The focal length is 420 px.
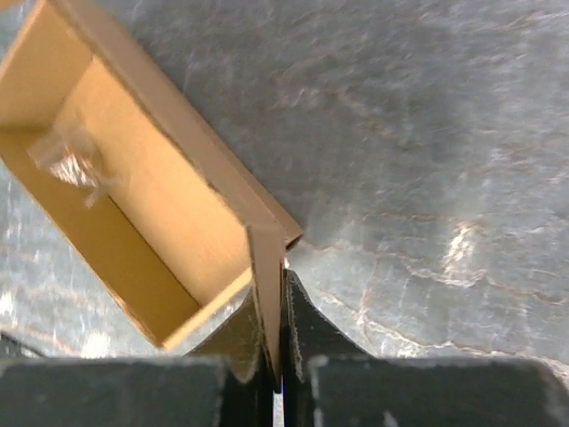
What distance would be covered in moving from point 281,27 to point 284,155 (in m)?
0.072

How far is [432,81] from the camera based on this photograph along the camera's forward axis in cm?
22.3

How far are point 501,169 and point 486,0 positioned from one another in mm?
84

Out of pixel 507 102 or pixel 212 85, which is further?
pixel 212 85

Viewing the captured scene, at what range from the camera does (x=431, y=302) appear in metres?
0.233

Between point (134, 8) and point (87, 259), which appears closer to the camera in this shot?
point (87, 259)

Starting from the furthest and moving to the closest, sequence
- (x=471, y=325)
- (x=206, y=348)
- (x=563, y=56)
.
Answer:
(x=471, y=325), (x=563, y=56), (x=206, y=348)

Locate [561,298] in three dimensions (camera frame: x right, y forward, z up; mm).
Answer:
(142, 213, -44)

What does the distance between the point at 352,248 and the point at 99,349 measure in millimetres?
206

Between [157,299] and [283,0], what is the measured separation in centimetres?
19.2

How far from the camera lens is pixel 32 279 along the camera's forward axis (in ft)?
1.062

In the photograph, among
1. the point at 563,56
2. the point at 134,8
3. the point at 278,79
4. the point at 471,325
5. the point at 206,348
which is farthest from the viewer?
the point at 134,8

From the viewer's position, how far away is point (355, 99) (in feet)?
0.775

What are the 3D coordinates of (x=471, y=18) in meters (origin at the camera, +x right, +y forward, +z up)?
(0.094, 0.215, 0.098)

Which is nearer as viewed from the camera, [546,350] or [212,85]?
[546,350]

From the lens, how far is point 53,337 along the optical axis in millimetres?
323

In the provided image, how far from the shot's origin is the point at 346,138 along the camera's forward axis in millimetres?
240

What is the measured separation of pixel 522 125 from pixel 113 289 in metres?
0.238

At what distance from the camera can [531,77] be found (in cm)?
20.9

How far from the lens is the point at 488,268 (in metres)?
0.223

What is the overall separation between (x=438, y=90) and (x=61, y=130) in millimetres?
242

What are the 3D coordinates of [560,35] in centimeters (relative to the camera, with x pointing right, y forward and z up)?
(13.2, 20.4, 8.5)

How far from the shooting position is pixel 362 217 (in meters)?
0.241
